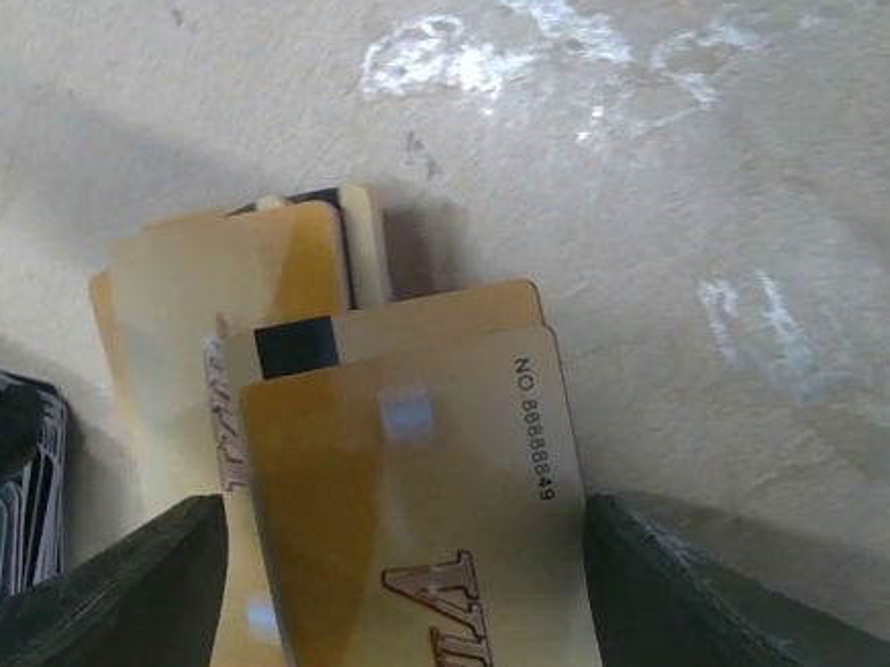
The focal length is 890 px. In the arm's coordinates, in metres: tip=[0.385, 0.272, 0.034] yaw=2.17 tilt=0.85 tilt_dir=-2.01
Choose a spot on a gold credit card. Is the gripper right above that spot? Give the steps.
Gold credit card: at (417, 484)
Spot straight below the gripper: (401, 521)
Gap right in the picture ≈ 0.006 m
Gap up in the picture ≈ 0.009 m
Picture right, in the arm's axes = (cos(yaw), sin(yaw)) = (cos(2.17), sin(2.17)) = (-0.564, 0.826)
Picture up, in the arm's axes = (-sin(yaw), cos(yaw)) = (-0.826, -0.564)
Move = gap right × picture right + gap up × picture up = 0.006 × (-0.564, 0.826) + 0.009 × (-0.826, -0.564) = (-0.011, 0.000) m
New position = tip + move = (0.385, 0.272) + (-0.011, 0.000) = (0.374, 0.272) m
Length of the move = √((-0.011)² + 0.000²) = 0.011 m
Lined up (within 0.02 m)? 0.011 < 0.02, so yes
